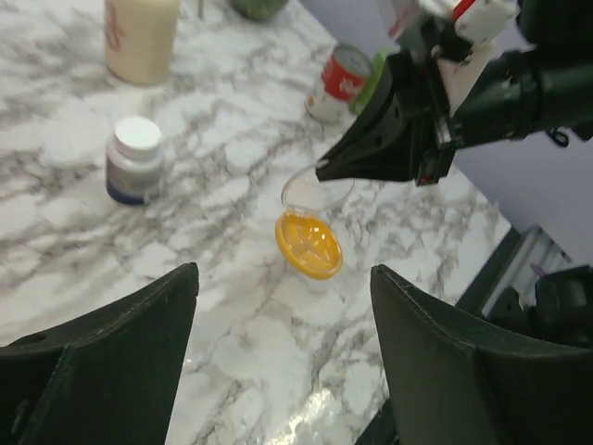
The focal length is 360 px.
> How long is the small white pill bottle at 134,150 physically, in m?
0.088
